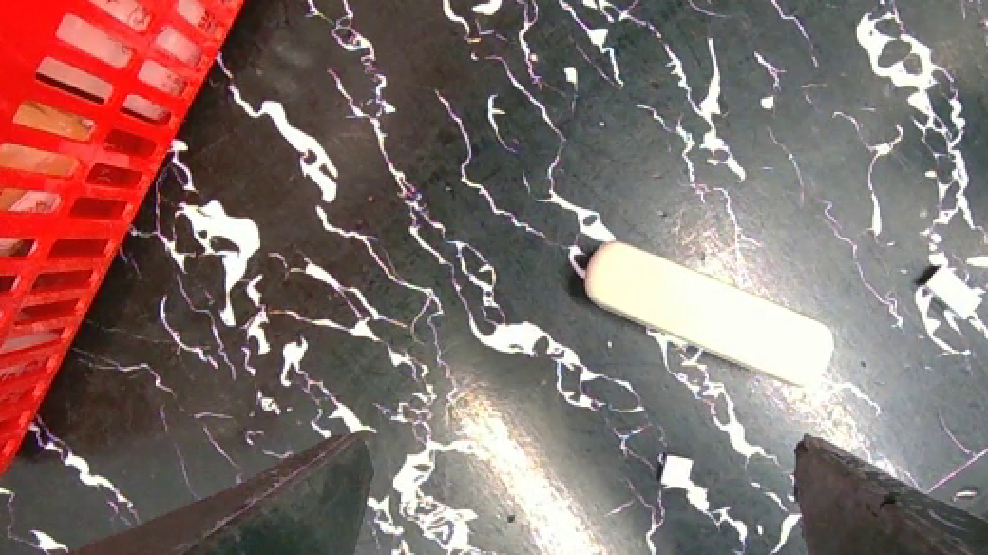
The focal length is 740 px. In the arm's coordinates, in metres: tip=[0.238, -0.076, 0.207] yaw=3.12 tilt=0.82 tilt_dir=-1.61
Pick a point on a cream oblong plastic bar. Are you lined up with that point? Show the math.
Cream oblong plastic bar: at (738, 325)
Spot straight below the gripper: (572, 376)
Offset right in the image ~ 0.064 m
Offset up in the image ~ 0.025 m
Image right, in the arm's axes = (cos(yaw), sin(yaw)) = (cos(3.12), sin(3.12)) = (-1.000, 0.022)
Image up, in the arm's axes = (-sin(yaw), cos(yaw)) = (-0.022, -1.000)
Move = offset right * image right + offset up * image up = 0.064 * (-1.000, 0.022) + 0.025 * (-0.022, -1.000) = (-0.065, -0.024) m
Target = tip + move = (0.238, -0.076) + (-0.065, -0.024) = (0.173, -0.100) m
Distance to move = sqrt((-0.065)**2 + (-0.024)**2) = 0.069 m
Lined up (within 0.02 m)? 0.069 >= 0.02, so no
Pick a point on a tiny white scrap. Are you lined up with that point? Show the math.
Tiny white scrap: at (945, 284)
Spot straight below the gripper: (572, 376)
Offset right in the image ~ 0.174 m
Offset up in the image ~ 0.046 m
Image right, in the arm's axes = (cos(yaw), sin(yaw)) = (cos(3.12), sin(3.12)) = (-1.000, 0.022)
Image up, in the arm's axes = (-sin(yaw), cos(yaw)) = (-0.022, -1.000)
Move = offset right * image right + offset up * image up = 0.174 * (-1.000, 0.022) + 0.046 * (-0.022, -1.000) = (-0.175, -0.042) m
Target = tip + move = (0.238, -0.076) + (-0.175, -0.042) = (0.063, -0.118) m
Distance to move = sqrt((-0.175)**2 + (-0.042)**2) = 0.180 m
Lined up (within 0.02 m)? 0.180 >= 0.02, so no
